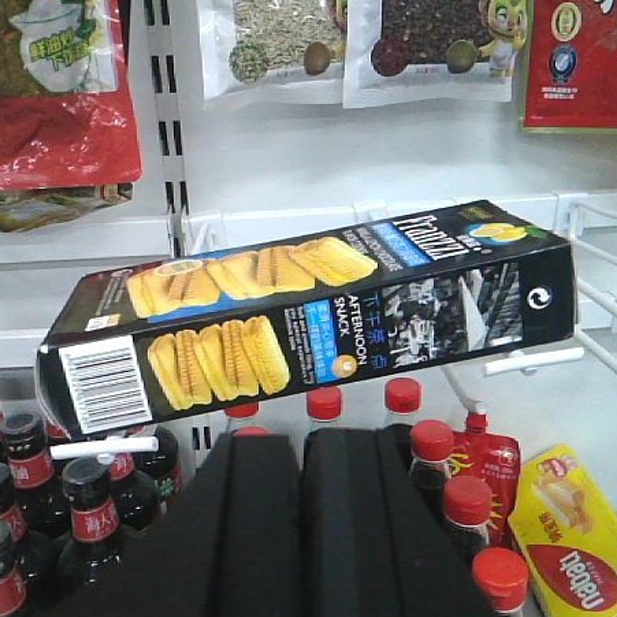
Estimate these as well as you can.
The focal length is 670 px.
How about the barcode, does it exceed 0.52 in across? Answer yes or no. yes
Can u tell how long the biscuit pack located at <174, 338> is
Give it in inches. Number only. 7.7
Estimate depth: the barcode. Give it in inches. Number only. 9.5
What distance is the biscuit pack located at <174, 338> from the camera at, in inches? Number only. 9.5
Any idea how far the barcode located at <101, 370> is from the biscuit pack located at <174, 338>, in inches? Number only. 1.1
